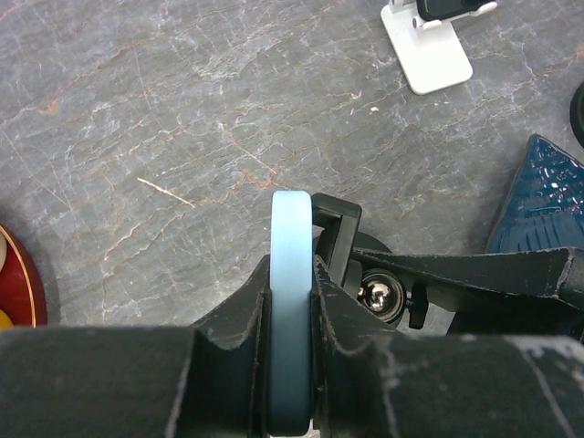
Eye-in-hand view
- Which is the more distant of point <386, 271> and point <509, 29>? Format: JSON
- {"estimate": "point <509, 29>"}
- how far point <372, 189> from point <265, 232>
Use mm. Format: JSON
- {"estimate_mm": 114}
- Check whether the distance from the camera to point <157, 122> is below 700 millimeters. Format: JSON
- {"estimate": true}
- Point <569, 89> — depth? Use mm. Format: JSON
- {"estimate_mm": 365}
- Estimate how far from the lens point <372, 189> is. Use mm. Format: JSON
- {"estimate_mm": 355}
